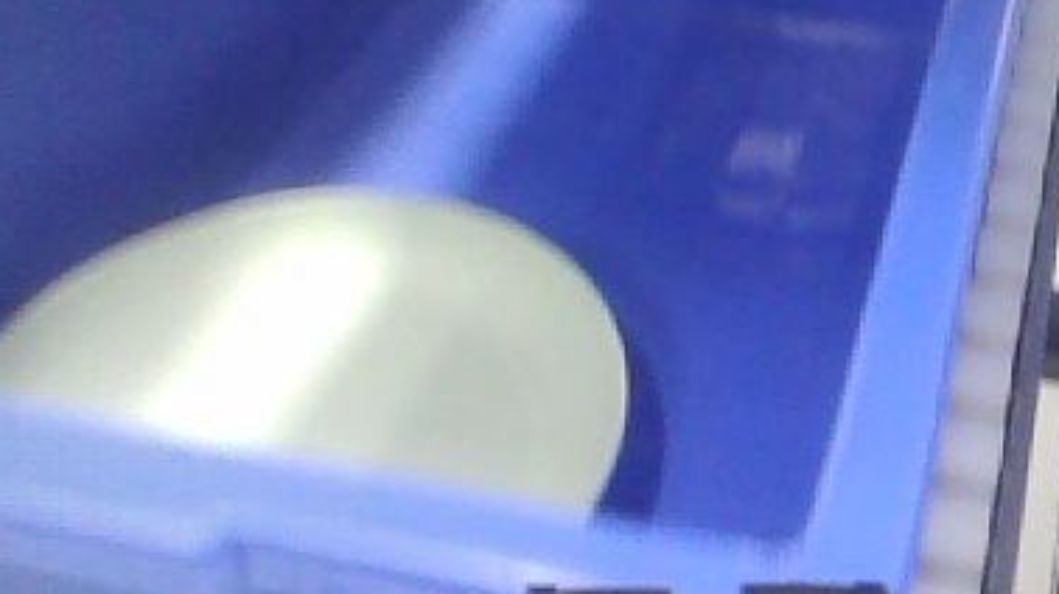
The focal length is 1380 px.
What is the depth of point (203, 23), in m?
0.574
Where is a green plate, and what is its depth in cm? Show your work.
Location: (303, 354)
Endpoints: (66, 275), (628, 378)
Size in the image = sqrt((628 - 66)**2 + (378 - 275)**2) = 571 px
Real size ~ 20.5 cm
Distance = focal length * real size / size in the image = 1380 * 20.5 / 571 = 49.5 cm
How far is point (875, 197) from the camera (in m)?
0.579
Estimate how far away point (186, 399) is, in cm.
48.2
